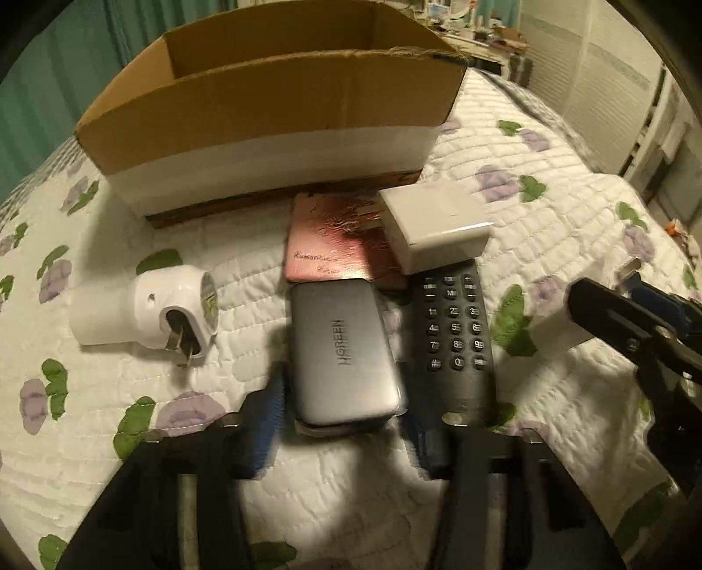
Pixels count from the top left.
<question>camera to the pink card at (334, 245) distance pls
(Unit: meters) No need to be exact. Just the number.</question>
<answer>0.15</answer>
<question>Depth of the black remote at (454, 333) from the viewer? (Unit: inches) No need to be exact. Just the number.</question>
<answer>5</answer>
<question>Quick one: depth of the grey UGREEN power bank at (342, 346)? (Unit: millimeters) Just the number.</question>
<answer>107</answer>
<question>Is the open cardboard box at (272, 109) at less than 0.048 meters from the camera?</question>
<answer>nope</answer>
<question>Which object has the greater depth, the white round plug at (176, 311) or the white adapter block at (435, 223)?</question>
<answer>white adapter block</answer>
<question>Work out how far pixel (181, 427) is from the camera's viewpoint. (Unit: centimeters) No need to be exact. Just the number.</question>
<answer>11</answer>
